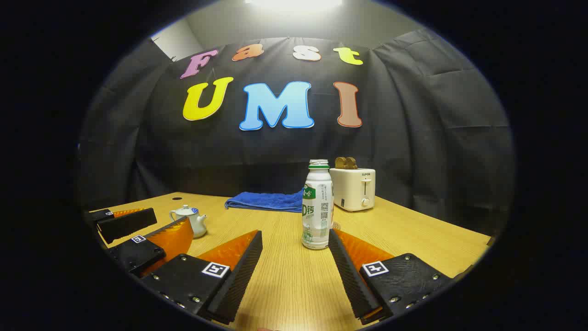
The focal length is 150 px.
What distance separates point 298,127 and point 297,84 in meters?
0.27

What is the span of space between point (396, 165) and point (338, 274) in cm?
66.6

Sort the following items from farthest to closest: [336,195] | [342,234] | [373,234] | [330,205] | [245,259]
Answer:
[336,195]
[373,234]
[330,205]
[342,234]
[245,259]

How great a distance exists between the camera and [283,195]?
24.86 inches

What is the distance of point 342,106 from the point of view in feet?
2.18

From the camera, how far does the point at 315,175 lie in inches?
9.78

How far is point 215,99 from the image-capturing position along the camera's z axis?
605 mm

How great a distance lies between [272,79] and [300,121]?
1.032 feet

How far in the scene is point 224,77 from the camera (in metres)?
0.61

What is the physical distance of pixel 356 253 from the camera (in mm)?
90

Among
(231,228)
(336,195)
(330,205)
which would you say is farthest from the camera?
(336,195)

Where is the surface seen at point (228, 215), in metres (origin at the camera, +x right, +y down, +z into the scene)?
(-0.220, 0.173, 0.424)

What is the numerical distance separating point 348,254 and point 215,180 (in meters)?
0.71

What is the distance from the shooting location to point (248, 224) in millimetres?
369

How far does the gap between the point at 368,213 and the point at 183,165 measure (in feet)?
2.96

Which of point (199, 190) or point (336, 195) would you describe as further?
point (199, 190)

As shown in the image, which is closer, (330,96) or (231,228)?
(231,228)

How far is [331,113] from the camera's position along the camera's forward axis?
0.66 m

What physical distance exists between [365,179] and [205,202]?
646 millimetres

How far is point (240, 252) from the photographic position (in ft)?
0.32

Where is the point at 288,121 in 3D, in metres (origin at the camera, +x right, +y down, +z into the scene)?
(-0.027, -0.243, 0.627)

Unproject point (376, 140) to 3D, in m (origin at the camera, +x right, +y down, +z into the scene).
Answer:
(0.447, -0.174, 0.696)

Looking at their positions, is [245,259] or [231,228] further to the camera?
[231,228]
